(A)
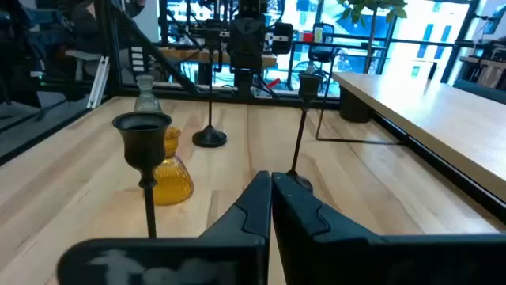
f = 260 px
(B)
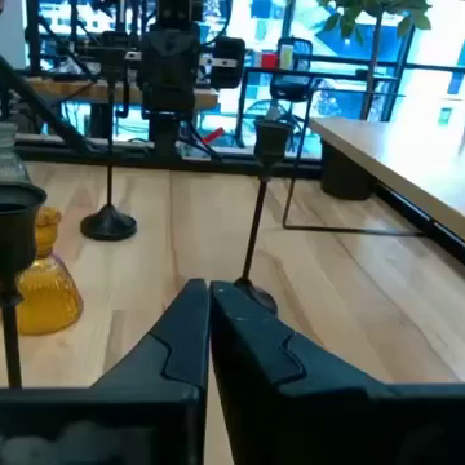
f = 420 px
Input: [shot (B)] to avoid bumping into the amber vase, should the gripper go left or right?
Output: Right.
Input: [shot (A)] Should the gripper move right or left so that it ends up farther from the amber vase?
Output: Right.
